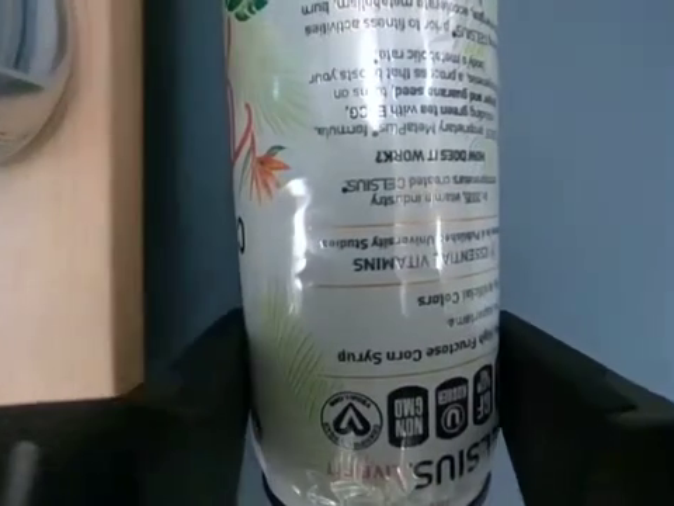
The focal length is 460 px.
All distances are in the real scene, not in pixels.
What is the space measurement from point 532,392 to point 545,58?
8.4cm

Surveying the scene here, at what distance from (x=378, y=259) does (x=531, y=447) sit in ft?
0.149

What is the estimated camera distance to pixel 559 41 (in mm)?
114

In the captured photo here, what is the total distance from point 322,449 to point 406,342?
0.079 ft

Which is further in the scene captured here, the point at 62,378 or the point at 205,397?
the point at 62,378

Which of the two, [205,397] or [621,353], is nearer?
[205,397]

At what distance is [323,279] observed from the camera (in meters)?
0.076

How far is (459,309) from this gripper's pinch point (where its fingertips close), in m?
0.033

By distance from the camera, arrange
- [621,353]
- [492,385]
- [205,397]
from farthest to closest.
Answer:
[621,353] > [492,385] > [205,397]

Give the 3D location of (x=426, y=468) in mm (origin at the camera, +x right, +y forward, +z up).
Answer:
(16, 79, -38)

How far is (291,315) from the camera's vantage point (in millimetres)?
78

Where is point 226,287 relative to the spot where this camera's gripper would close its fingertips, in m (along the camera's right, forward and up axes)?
(-0.042, 0.023, 0.009)

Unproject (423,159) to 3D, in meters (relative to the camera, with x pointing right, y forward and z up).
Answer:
(0.014, 0.075, 0.015)

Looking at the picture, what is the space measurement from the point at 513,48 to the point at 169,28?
91mm

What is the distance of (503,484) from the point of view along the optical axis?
13.2cm

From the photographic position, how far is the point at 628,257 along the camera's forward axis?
0.121 metres

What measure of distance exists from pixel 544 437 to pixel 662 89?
94 mm

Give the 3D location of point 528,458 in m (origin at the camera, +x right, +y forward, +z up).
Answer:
(0.035, 0.083, -0.038)

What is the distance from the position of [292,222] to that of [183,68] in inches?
2.91

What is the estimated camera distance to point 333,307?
7.6 cm

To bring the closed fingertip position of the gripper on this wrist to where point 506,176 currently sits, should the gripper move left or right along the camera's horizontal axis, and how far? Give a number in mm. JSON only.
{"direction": "right", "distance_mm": 35}

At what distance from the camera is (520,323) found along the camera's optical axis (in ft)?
0.314

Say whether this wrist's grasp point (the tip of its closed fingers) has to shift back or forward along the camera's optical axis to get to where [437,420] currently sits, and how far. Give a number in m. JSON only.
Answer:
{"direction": "back", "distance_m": 0.030}

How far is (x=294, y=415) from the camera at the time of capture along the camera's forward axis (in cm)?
8.1

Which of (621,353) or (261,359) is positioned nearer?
(261,359)

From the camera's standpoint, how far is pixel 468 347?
0.081 meters

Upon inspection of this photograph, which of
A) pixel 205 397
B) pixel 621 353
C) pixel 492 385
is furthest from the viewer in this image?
pixel 621 353
